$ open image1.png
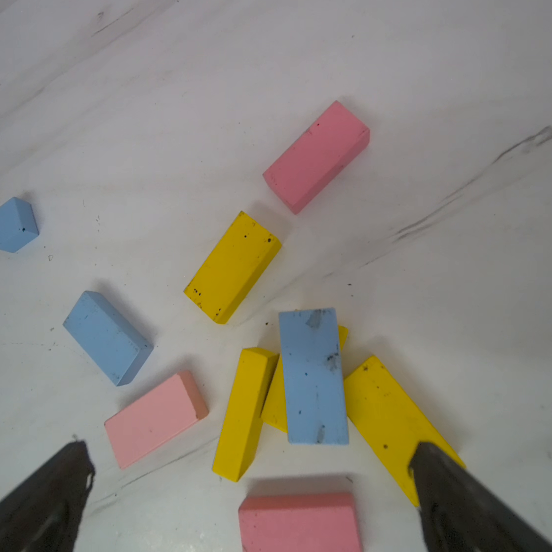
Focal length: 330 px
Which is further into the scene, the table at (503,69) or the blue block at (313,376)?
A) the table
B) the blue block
A) the table
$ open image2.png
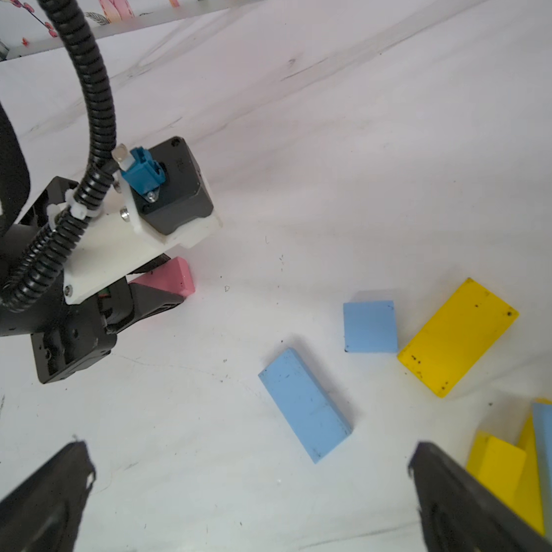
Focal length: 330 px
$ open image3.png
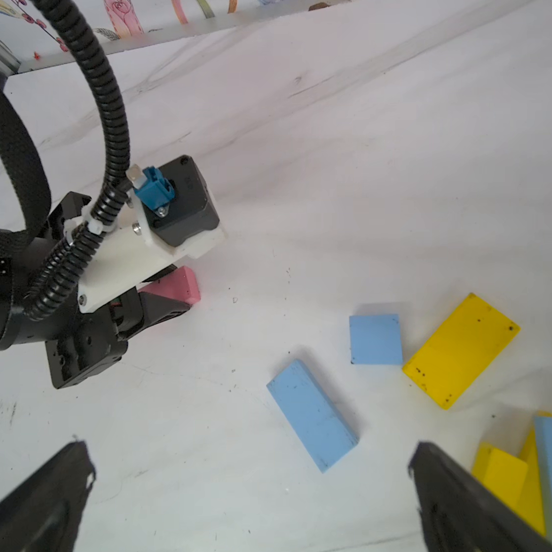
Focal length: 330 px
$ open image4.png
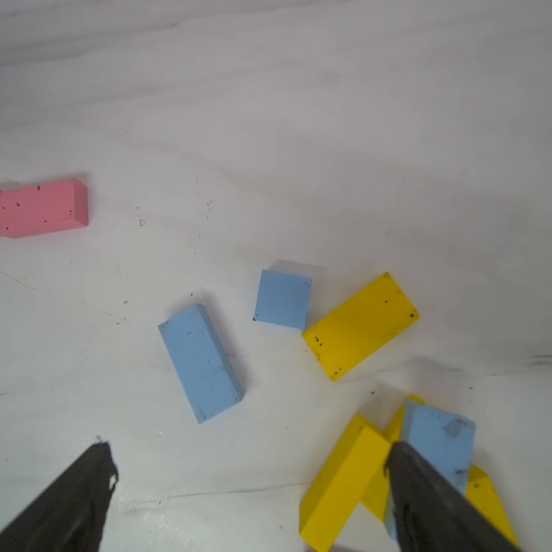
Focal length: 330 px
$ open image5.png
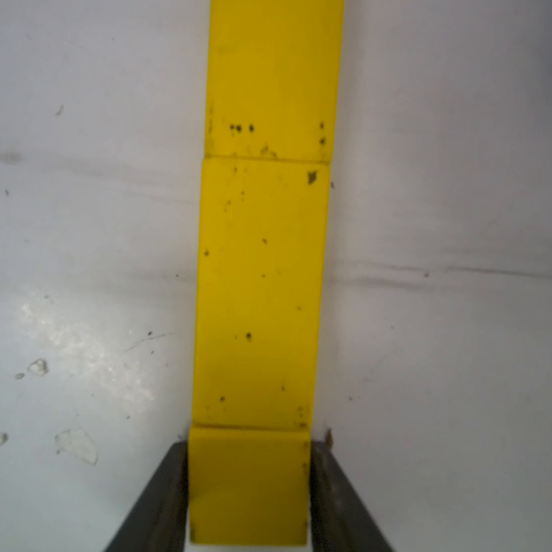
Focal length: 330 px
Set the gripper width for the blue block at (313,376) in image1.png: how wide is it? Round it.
3 centimeters.
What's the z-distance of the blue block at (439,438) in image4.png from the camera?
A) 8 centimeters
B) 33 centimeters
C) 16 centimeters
C) 16 centimeters
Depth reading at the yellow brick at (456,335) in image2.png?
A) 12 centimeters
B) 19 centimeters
B) 19 centimeters
